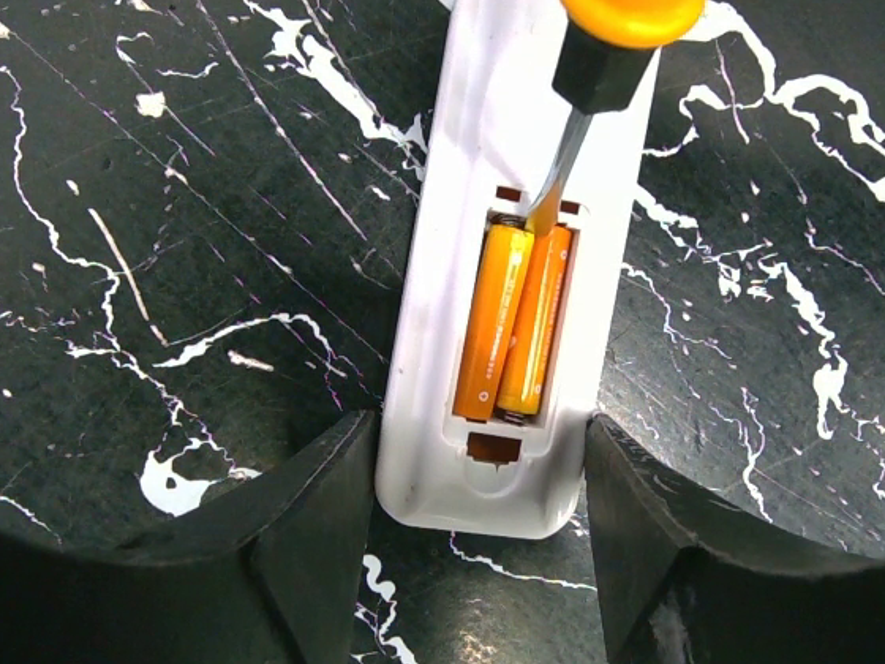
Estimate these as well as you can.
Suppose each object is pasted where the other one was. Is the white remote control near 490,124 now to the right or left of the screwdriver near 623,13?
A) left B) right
B)
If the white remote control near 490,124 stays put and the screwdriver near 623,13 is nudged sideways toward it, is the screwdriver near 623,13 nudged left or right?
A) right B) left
B)
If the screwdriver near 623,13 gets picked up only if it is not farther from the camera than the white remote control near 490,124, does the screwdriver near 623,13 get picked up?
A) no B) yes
B)
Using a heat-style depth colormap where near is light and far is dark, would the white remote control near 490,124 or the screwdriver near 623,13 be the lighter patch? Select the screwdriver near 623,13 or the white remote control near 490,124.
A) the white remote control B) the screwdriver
B)
